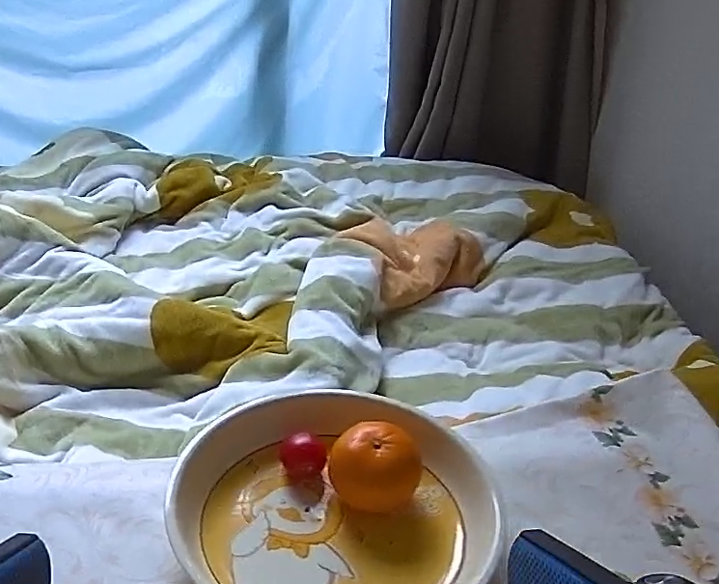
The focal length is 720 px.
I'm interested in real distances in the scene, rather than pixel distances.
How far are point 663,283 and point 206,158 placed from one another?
90.5cm

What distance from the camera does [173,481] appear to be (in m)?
0.399

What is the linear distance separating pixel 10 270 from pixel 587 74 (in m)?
1.183

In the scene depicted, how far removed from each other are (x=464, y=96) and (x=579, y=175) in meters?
0.309

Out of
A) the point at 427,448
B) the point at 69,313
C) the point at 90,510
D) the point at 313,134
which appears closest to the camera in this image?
the point at 90,510

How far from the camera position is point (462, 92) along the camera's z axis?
4.902 ft

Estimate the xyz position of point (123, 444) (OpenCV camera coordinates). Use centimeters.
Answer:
(-24.4, 15.6, 70.5)

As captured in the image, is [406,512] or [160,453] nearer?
[406,512]

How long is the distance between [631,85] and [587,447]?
1.051 metres

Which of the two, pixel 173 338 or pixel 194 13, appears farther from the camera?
pixel 194 13

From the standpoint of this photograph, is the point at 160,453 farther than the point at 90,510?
Yes

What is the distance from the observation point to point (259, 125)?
160.6 centimetres

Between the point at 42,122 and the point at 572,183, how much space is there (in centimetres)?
118.0

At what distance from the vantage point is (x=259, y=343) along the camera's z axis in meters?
0.825

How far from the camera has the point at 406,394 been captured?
0.836 metres

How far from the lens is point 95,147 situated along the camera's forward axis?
51.10 inches

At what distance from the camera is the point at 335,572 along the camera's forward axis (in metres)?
0.389

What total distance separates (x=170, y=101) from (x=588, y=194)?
0.942 meters

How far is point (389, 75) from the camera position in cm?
154.1

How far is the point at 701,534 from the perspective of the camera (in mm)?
440

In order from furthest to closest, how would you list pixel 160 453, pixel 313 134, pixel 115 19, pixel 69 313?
pixel 313 134 > pixel 115 19 > pixel 69 313 > pixel 160 453

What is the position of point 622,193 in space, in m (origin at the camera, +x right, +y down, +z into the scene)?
(0.542, -0.210, 1.405)

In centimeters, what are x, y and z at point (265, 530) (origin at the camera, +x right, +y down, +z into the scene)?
(-5.5, 14.2, 41.1)
